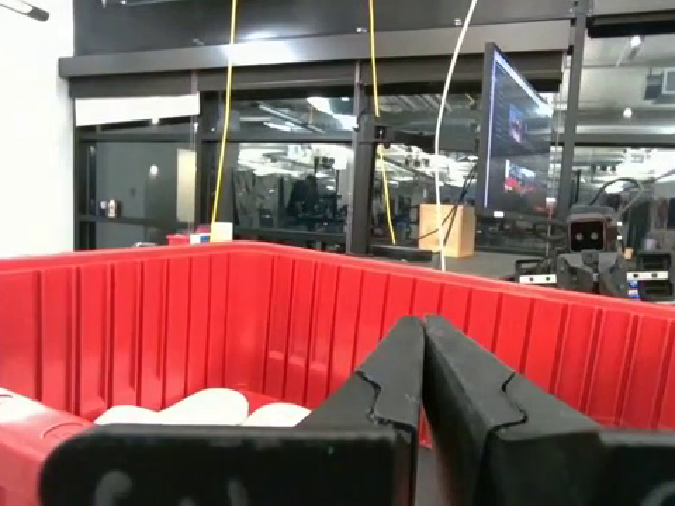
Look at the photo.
camera depth of the spot at pixel [656, 93]: 3.02 meters.
more distant of the spot at pixel [404, 405] / the spot at pixel [104, 24]: The spot at pixel [104, 24].
larger camera distance the spot at pixel [640, 189] or the spot at pixel [322, 183]: The spot at pixel [322, 183].
measured depth of the spot at pixel [674, 158]: 2.99 meters.
camera-to-spot at pixel [235, 148] distance: 4.09 meters.
3D dist the spot at pixel [640, 189] to the spot at pixel [104, 24]: 4.68 meters.
spatial distance the spot at pixel [404, 405] to the spot at pixel [322, 183]: 3.77 meters.
point-to-point distance the spot at pixel [235, 148]–the spot at pixel [656, 93]: 3.32 meters.
